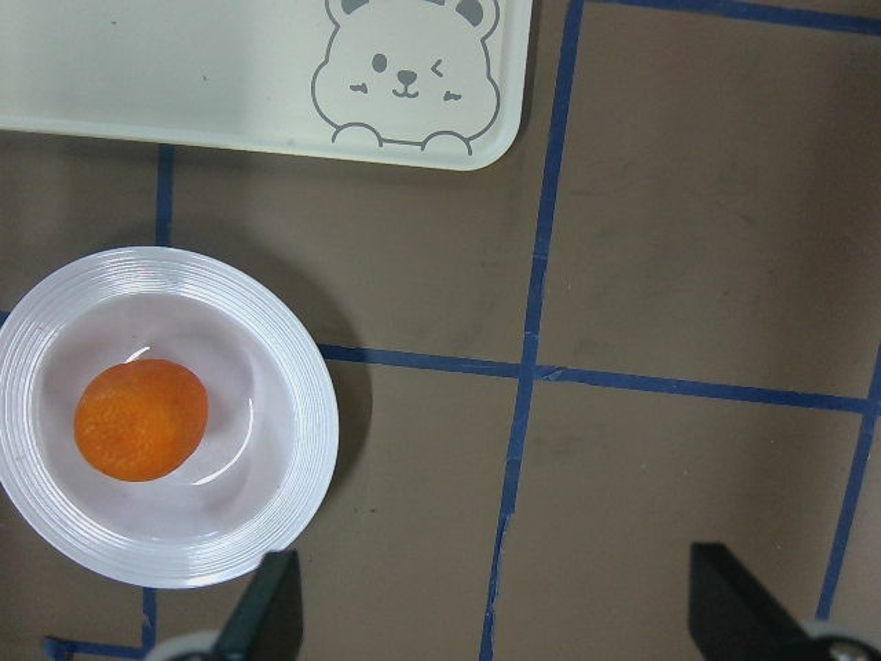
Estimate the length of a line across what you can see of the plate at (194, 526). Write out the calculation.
Physical span ~ 22.4 cm
Edge pixels: (169, 248), (169, 587)
Apparent span = 587 - 248 = 339 px
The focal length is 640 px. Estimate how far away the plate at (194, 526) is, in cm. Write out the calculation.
Distance = focal length * physical span / apparent span = 640 * 22.4 / 339 = 42.3 cm
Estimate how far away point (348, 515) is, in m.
0.447
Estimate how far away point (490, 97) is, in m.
0.396
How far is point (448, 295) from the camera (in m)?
0.419
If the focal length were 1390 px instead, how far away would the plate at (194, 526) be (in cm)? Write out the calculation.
Distance = focal length * physical span / apparent span = 1390 * 22.4 / 339 = 91.8 cm
